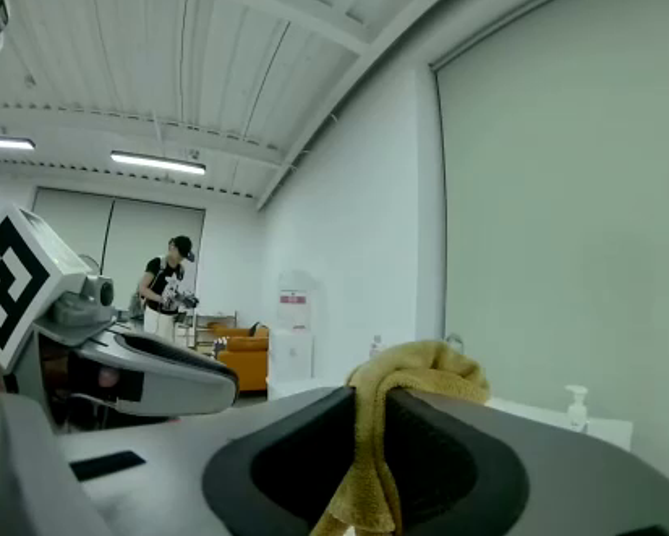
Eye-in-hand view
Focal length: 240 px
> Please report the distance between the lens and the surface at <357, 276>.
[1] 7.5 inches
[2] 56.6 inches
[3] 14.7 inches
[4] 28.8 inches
[2]
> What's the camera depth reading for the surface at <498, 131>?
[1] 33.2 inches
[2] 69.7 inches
[1]
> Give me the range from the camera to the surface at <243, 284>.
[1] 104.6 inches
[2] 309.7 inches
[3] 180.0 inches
[3]
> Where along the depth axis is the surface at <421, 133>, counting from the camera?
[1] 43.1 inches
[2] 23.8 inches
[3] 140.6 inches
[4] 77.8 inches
[1]
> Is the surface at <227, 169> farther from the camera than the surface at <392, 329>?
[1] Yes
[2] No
[1]
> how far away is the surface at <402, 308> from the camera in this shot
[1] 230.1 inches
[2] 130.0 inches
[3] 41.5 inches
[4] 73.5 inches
[3]
